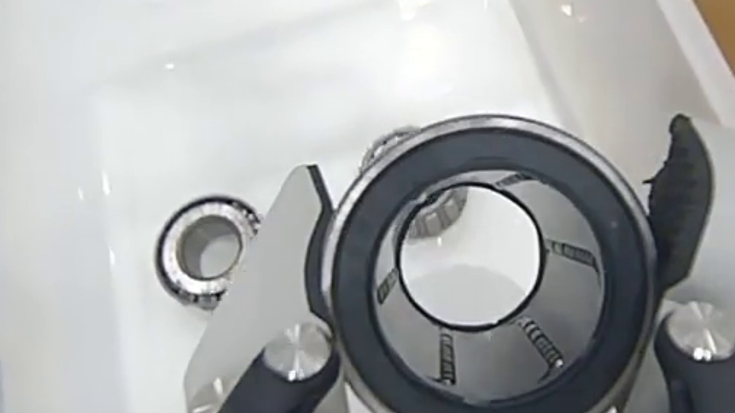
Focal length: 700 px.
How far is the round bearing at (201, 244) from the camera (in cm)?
21.9
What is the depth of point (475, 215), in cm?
24.1
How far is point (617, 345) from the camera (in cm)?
10.0
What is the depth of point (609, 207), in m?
0.101
